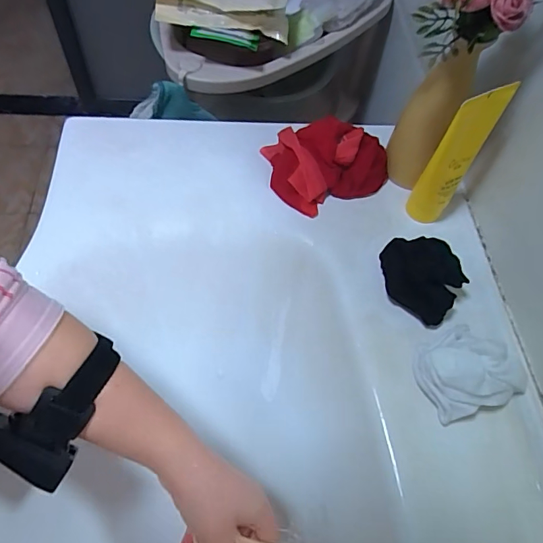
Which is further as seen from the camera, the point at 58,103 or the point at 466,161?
the point at 58,103

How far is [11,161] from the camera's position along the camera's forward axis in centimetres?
155.9

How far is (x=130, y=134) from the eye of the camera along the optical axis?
0.507m

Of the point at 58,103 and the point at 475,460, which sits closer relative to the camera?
the point at 475,460

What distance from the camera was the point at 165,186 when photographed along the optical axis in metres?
0.489

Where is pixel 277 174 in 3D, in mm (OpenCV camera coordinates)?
(7, -105, 489)

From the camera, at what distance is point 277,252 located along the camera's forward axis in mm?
468

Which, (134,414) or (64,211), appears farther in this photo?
(64,211)

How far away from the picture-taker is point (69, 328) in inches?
12.00

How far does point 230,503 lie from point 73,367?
15.4 centimetres

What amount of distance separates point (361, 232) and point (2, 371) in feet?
1.105

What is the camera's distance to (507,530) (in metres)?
0.349

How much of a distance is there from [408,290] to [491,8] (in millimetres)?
225

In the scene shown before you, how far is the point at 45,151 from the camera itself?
1618 millimetres

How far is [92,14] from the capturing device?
1.398 m

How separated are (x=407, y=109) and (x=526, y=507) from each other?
36.6 cm

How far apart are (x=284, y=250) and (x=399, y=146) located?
0.552ft

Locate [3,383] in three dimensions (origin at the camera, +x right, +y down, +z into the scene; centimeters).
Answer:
(-16.7, 7.0, 28.0)

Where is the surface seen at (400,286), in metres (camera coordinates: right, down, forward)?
(0.119, 0.014, 0.412)

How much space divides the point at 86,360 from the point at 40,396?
3.4 centimetres

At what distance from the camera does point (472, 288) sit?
0.446 m

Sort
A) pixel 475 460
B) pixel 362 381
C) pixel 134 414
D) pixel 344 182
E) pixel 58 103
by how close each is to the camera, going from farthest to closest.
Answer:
pixel 58 103
pixel 344 182
pixel 362 381
pixel 475 460
pixel 134 414

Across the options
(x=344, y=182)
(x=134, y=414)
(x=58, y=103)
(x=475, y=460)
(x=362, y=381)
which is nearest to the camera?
(x=134, y=414)
